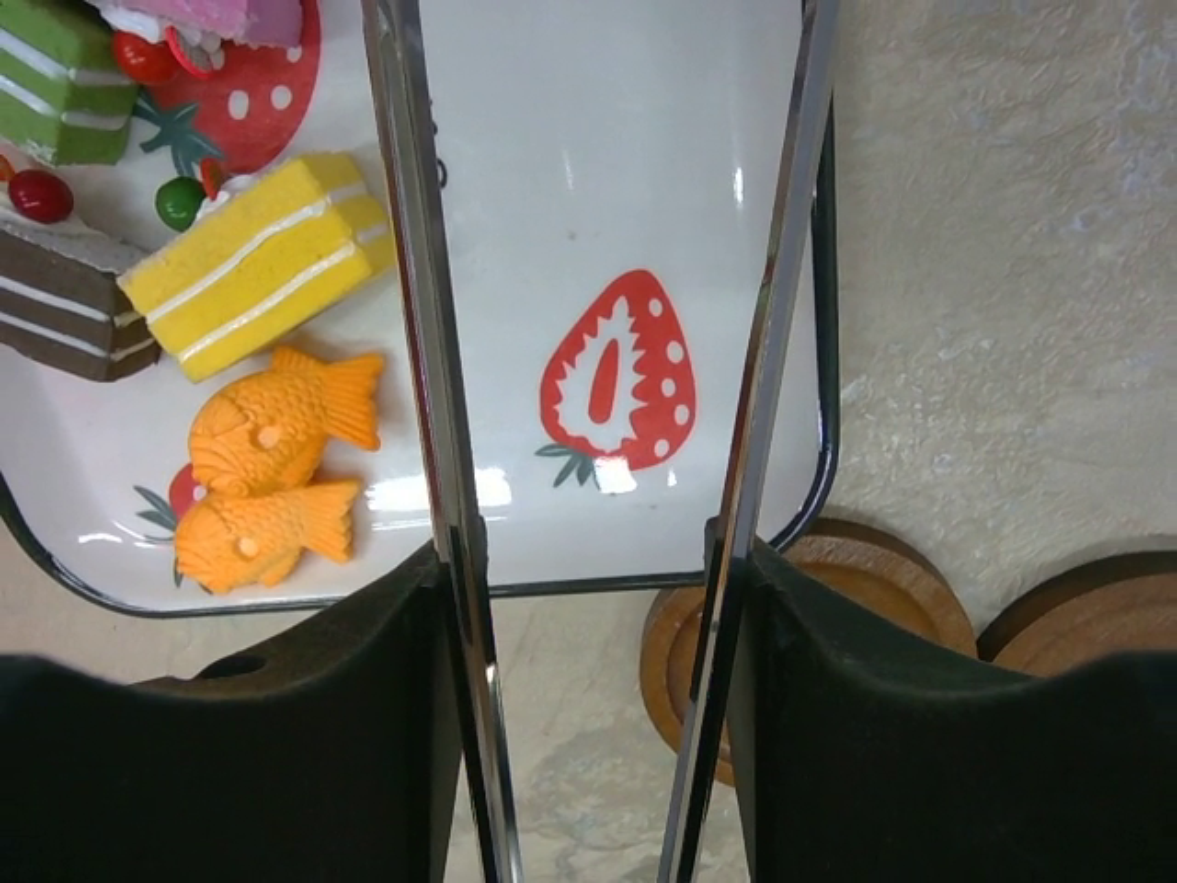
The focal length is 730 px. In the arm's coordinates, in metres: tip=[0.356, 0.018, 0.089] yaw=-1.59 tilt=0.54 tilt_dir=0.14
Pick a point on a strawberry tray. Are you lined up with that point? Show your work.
Strawberry tray: at (607, 197)
Going straight down, the gripper lands at: (620, 420)
Gap right in the image ≈ -0.003 m
Gap up in the image ≈ 0.063 m
Image right, in the arm's axes = (cos(yaw), sin(yaw)) = (cos(-1.59), sin(-1.59)) = (-0.019, -1.000)
Image up, in the arm's axes = (-sin(yaw), cos(yaw)) = (1.000, -0.019)
Move = gap right × image right + gap up × image up = -0.003 × (-0.019, -1.000) + 0.063 × (1.000, -0.019) = (0.063, 0.002) m
Target = tip + move = (0.356, 0.018) + (0.063, 0.002) = (0.419, 0.020) m
Length of the move = √(0.063² + 0.002²) = 0.063 m
Lined up (within 0.02 m)? 0.063 ≥ 0.02, so no
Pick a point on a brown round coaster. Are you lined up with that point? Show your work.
Brown round coaster: at (1113, 606)
Going straight down, the gripper lands at: (620, 420)
Gap right in the image ≈ 0.151 m
Gap up in the image ≈ -0.054 m
Image right, in the arm's axes = (cos(yaw), sin(yaw)) = (cos(-1.59), sin(-1.59)) = (-0.019, -1.000)
Image up, in the arm's axes = (-sin(yaw), cos(yaw)) = (1.000, -0.019)
Move = gap right × image right + gap up × image up = 0.151 × (-0.019, -1.000) + (-0.054) × (1.000, -0.019) = (-0.057, -0.150) m
Target = tip + move = (0.356, 0.018) + (-0.057, -0.150) = (0.299, -0.132) m
Length of the move = √((-0.057)² + (-0.150)²) = 0.160 m
Lined up (within 0.02 m)? 0.160 ≥ 0.02, so no
